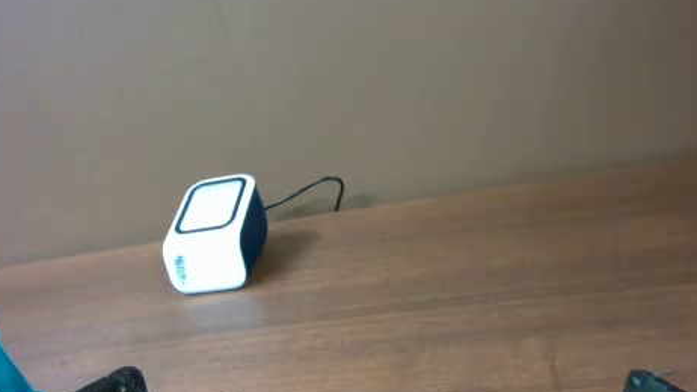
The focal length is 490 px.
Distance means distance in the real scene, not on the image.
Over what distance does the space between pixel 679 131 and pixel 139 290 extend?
66.5 cm

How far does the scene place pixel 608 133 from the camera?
1.874ft

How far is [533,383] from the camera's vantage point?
1.032 ft

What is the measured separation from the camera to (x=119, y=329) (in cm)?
50.9

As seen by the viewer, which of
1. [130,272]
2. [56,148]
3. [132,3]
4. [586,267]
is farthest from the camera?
[56,148]

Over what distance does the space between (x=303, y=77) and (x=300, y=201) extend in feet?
0.54

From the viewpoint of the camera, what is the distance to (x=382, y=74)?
58.1 centimetres

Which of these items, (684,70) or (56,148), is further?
(56,148)

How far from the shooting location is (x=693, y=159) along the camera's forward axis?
1.801 ft

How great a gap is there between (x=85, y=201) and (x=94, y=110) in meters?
0.14

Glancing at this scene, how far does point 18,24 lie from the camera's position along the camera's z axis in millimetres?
618

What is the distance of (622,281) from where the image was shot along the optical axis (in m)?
0.38

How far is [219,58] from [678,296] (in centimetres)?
53.2

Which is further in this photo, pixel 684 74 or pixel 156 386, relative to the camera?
pixel 684 74

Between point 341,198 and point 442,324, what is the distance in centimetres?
29.1

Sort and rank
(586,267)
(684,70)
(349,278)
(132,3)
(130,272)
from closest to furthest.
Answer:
(586,267) → (349,278) → (684,70) → (132,3) → (130,272)

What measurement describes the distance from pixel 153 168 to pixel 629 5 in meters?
0.61

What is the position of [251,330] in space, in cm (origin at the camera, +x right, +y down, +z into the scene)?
(-8.8, 12.4, 45.2)

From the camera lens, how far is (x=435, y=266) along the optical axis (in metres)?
0.47

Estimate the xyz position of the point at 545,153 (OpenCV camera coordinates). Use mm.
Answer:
(244, -53, 591)

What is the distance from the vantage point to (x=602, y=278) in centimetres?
39.4

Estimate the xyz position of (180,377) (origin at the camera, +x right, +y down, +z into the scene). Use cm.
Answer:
(-14.0, 15.3, 41.5)

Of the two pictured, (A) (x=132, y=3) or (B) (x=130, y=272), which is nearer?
(A) (x=132, y=3)
